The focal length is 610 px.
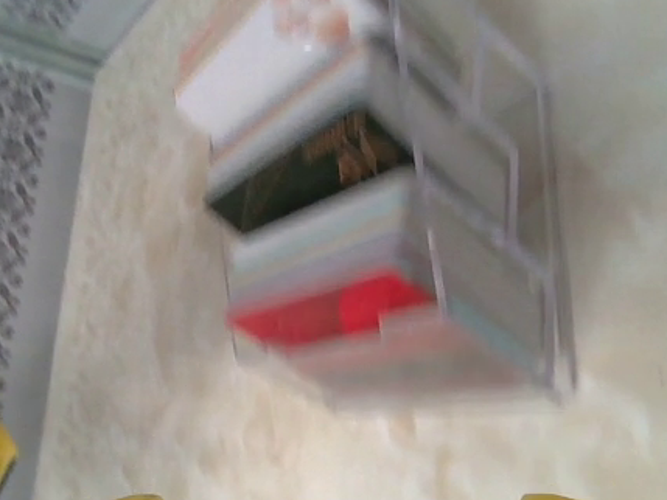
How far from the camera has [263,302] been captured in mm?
180

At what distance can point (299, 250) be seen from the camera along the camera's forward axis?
171 mm

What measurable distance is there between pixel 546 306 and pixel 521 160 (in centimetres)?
4.6

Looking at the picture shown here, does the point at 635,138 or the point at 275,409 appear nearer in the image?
the point at 635,138

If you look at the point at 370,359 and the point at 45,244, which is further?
the point at 45,244

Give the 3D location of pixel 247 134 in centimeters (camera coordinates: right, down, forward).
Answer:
(-2.7, -3.6, 19.4)

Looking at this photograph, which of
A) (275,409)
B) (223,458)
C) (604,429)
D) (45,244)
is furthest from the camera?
(45,244)

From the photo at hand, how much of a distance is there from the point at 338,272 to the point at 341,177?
0.088ft

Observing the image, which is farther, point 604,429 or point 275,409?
point 275,409

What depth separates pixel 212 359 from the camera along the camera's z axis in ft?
1.104

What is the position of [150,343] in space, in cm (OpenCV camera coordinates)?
(-12.7, 6.6, 42.2)

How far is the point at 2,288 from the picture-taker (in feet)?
2.259

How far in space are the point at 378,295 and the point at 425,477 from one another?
3.12 inches

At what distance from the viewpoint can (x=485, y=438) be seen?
17.7cm

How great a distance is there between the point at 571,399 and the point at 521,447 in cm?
2.1

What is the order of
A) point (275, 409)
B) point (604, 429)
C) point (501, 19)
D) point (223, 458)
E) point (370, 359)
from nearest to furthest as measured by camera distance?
point (604, 429) < point (370, 359) < point (501, 19) < point (275, 409) < point (223, 458)

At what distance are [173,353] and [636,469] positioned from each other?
300 millimetres

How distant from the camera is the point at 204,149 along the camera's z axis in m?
0.403

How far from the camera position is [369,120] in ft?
0.481

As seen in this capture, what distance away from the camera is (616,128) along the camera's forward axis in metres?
0.163

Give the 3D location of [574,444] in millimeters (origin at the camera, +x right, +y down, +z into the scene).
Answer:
(62, 50, 154)

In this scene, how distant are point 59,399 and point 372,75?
578 millimetres

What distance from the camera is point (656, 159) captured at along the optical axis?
15.2cm
